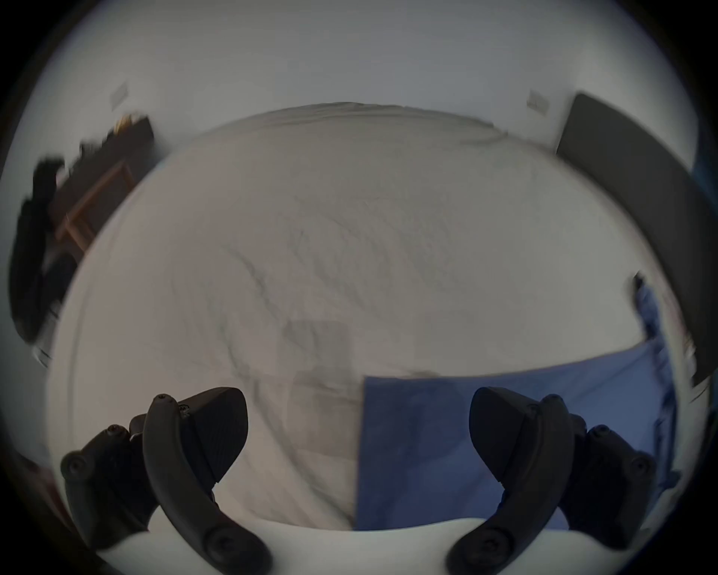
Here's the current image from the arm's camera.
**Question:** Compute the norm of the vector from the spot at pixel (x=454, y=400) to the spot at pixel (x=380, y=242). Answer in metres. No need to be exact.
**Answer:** It's about 0.15 meters.

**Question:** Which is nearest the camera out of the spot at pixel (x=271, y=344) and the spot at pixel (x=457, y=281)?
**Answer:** The spot at pixel (x=271, y=344) is nearer the lens.

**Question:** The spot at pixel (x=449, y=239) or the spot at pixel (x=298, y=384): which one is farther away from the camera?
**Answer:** The spot at pixel (x=449, y=239), by depth.

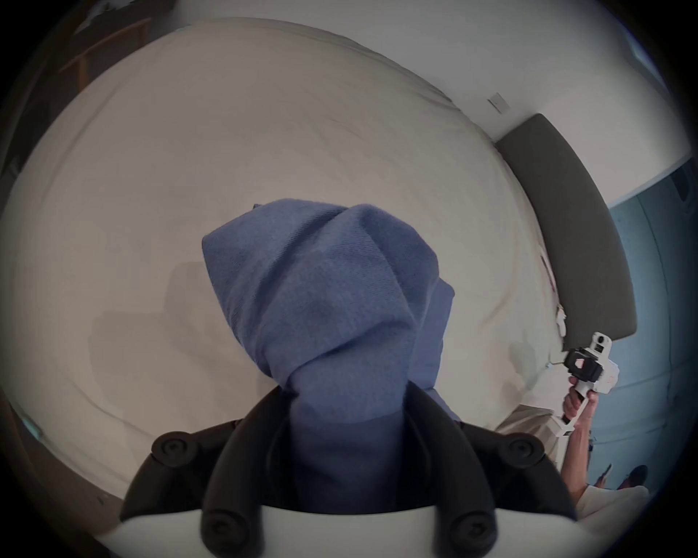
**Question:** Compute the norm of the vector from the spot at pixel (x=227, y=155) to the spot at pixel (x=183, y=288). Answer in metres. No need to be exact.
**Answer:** It's about 0.14 meters.

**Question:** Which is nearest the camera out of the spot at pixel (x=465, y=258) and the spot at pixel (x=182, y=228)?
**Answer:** The spot at pixel (x=182, y=228) is nearer the lens.

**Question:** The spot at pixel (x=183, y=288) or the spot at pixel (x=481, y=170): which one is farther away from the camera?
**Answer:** The spot at pixel (x=481, y=170), by depth.

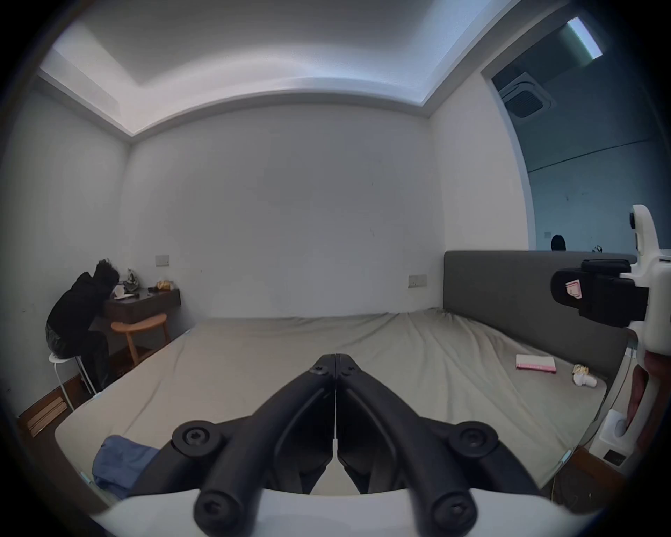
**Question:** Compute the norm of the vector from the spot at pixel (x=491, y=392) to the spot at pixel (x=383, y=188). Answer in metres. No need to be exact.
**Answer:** It's about 1.48 meters.

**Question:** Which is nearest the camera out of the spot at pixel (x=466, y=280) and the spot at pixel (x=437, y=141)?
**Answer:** The spot at pixel (x=466, y=280) is nearer the lens.

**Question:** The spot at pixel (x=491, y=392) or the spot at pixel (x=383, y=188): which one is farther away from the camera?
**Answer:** The spot at pixel (x=383, y=188), by depth.

